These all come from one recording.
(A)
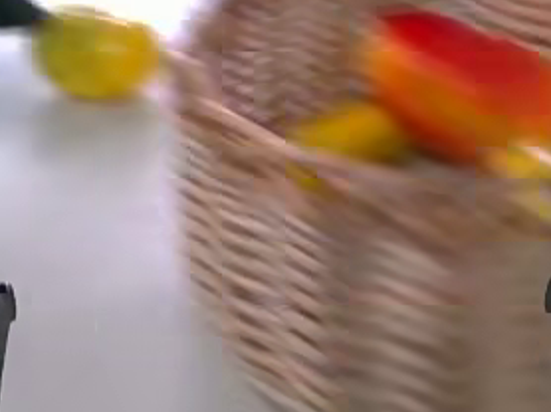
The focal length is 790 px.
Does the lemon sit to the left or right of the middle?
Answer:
left
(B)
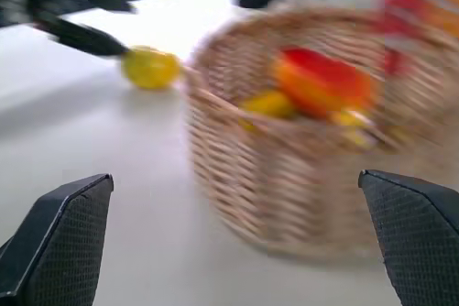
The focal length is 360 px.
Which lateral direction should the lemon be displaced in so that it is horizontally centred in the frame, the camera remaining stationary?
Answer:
right
